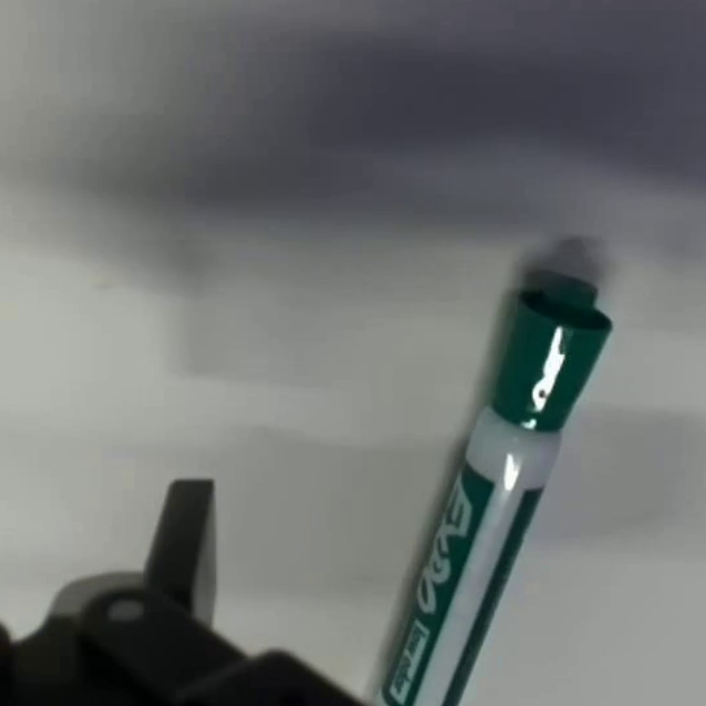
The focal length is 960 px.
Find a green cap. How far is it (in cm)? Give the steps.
Position in the image: (558, 331)
Edge pixels: (533, 429), (572, 276)
Size in pixels = sqrt((572 - 533)^2 + (429 - 276)^2) = 158 px
Actual size ≈ 3.1 cm
Depth = focal length * actual size / size in pixels = 960 * 3.1 / 158 = 18.8 cm
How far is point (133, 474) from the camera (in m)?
0.20
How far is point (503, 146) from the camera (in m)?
0.17
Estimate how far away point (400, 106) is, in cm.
16.7
